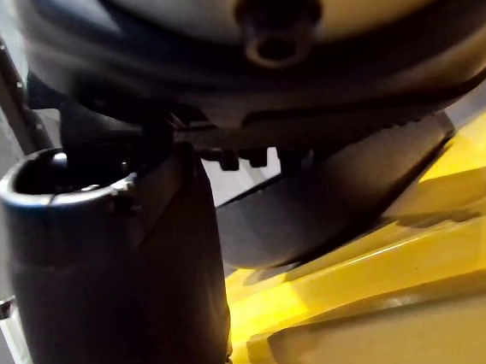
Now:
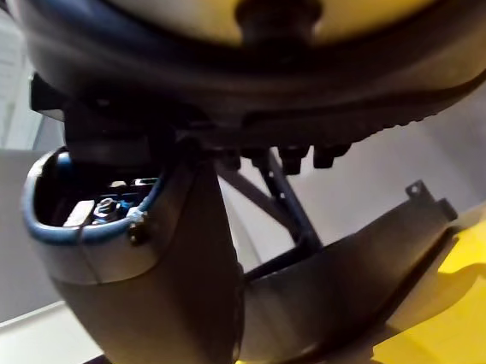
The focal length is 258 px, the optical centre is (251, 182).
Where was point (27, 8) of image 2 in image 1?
on the gripper
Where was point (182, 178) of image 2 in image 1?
on the gripper
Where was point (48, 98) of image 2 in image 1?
on the gripper
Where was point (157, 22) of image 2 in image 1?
on the gripper
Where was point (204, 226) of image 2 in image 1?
on the gripper
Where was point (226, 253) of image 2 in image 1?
on the gripper
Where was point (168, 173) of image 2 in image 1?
on the gripper
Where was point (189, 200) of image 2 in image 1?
on the gripper
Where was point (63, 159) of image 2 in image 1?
on the gripper
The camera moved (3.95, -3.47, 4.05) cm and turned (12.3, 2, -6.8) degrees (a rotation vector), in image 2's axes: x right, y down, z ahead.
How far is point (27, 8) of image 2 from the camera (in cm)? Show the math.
Same point in image 1: it moves with the camera, so can't triangulate
Depth by eye ≈ 4.5 cm
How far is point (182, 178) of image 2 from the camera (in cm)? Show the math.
Same point in image 1: it moves with the camera, so can't triangulate
Depth by eye ≈ 6.3 cm
